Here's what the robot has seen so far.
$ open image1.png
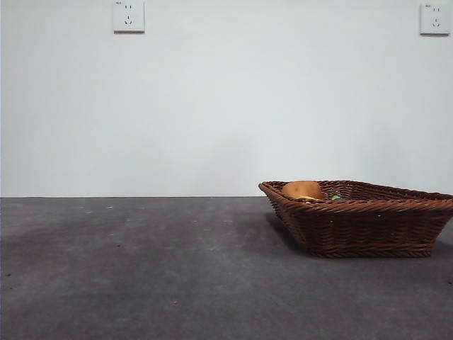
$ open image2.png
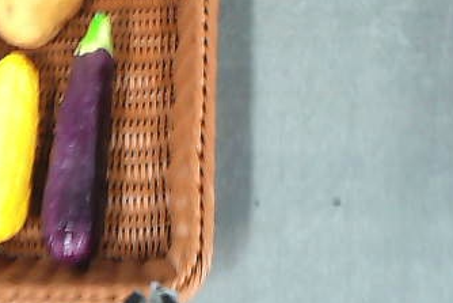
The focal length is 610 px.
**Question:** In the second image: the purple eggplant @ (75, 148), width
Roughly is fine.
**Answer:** 3 centimetres.

